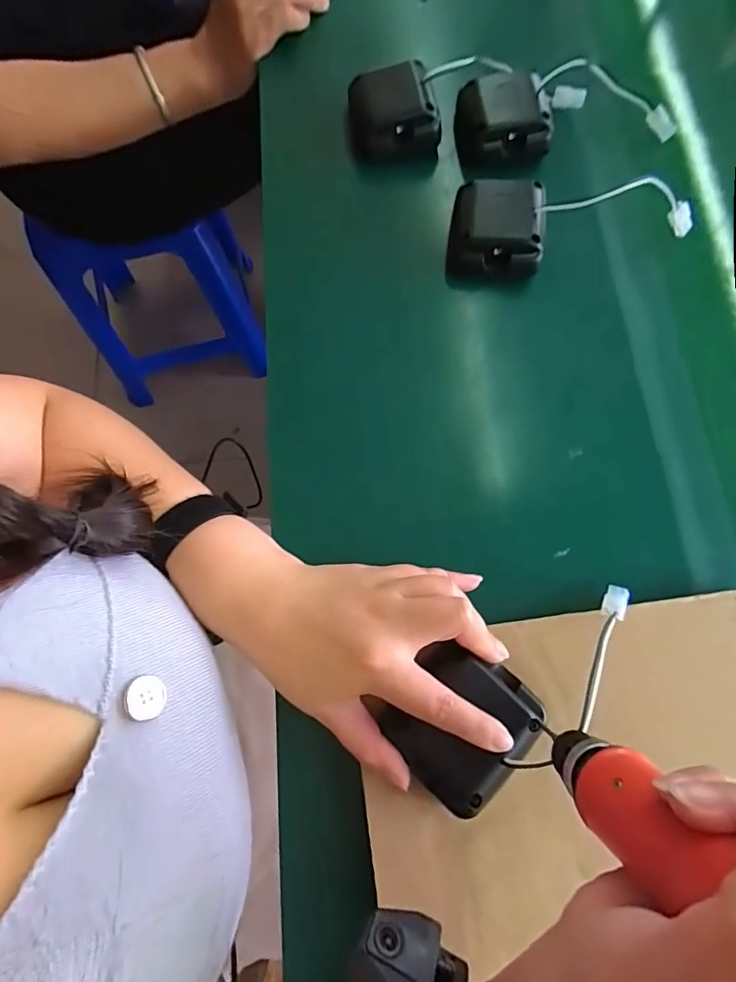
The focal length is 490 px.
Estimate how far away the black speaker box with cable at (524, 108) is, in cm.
39.4
